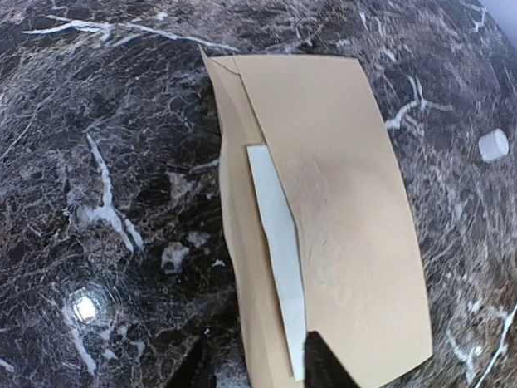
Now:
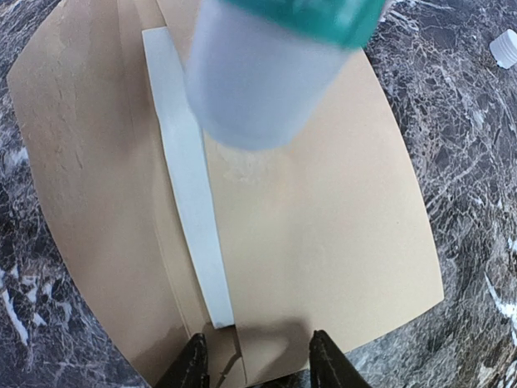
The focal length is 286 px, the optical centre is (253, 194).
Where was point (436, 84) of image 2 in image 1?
[429, 183]
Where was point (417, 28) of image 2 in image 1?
[422, 131]
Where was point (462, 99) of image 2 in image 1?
[448, 195]
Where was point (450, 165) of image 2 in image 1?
[430, 249]
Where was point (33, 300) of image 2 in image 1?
[105, 339]
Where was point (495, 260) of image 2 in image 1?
[456, 318]
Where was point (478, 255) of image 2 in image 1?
[443, 315]
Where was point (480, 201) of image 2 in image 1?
[449, 275]
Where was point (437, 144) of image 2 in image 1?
[423, 233]
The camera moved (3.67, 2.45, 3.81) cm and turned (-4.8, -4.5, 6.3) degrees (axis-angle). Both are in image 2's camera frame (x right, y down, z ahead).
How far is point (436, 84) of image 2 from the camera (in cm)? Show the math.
In image 1: (429, 183)
Lens distortion: too large to triangulate
Depth by eye ≈ 12.8 cm
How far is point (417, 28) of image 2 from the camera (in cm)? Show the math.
In image 1: (422, 131)
Lens distortion: too large to triangulate
Depth by eye ≈ 13.4 cm
